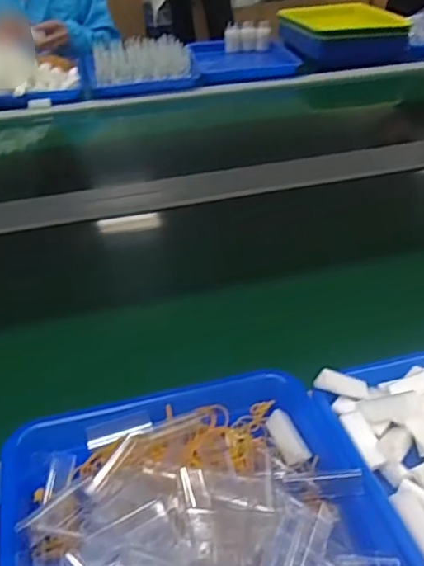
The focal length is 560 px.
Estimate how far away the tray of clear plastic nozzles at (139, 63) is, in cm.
135.0
